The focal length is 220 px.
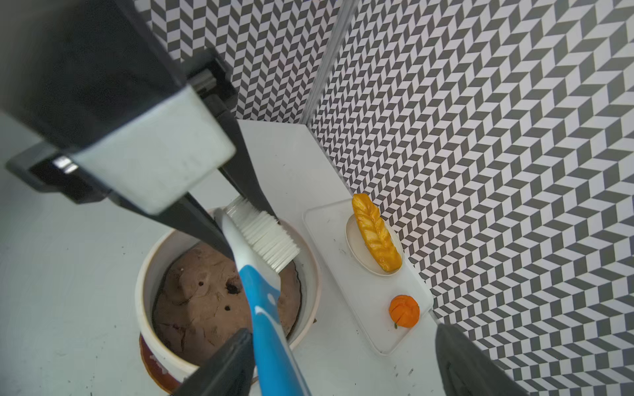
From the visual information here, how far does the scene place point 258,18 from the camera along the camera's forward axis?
550 millimetres

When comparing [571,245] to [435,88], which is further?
[435,88]

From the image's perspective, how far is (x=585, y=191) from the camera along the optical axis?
37.7 cm

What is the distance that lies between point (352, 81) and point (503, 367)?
31.65 inches

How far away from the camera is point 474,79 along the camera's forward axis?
0.460m

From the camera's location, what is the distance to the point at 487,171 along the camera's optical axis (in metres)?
0.472

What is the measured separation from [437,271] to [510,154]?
0.305m

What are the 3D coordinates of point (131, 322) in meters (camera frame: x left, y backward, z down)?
(0.292, -0.333, 0.166)

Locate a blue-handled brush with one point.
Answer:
(264,301)

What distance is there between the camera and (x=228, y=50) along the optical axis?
571mm

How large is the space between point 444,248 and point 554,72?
0.376m

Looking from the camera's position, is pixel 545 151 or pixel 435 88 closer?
pixel 545 151

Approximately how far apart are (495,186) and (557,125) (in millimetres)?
133

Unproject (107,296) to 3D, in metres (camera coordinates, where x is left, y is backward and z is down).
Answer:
(0.334, -0.338, 0.132)

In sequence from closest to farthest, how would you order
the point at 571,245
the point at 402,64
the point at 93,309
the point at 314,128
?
the point at 93,309, the point at 571,245, the point at 402,64, the point at 314,128

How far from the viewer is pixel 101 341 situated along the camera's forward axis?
12.15 inches

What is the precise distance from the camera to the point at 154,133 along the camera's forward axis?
6.2 cm

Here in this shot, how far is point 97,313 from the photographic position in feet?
1.057
